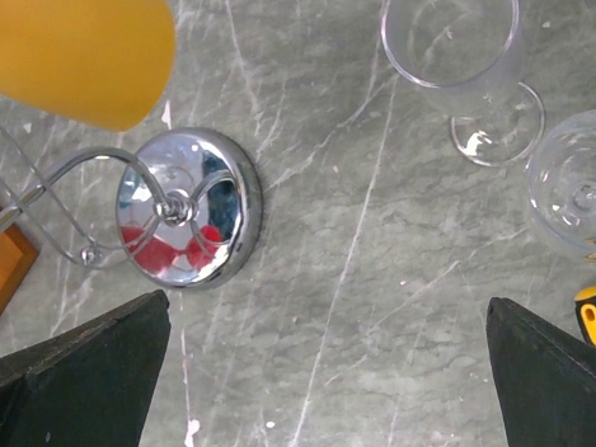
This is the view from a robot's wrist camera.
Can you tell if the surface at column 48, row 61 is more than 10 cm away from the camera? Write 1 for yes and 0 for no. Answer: 1
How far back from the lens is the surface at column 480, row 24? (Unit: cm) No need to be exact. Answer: 21
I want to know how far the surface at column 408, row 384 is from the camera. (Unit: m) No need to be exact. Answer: 0.43
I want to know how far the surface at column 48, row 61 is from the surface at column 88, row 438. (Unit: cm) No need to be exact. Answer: 20
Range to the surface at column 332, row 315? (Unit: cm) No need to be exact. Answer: 45
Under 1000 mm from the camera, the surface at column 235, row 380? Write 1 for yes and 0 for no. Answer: 1
